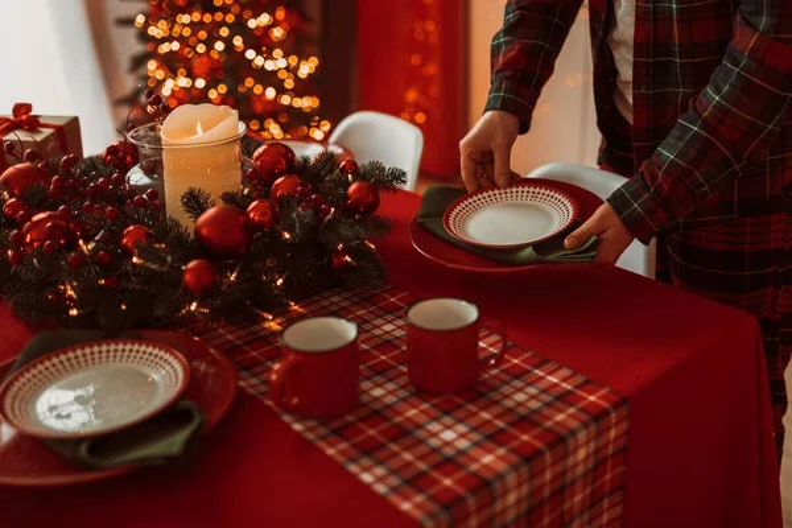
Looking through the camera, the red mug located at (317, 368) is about 5 ft away.
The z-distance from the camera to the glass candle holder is 6 ft.
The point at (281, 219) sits 6 ft from the camera.
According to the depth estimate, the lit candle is 6 ft from the camera.
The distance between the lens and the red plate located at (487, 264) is 6 ft.
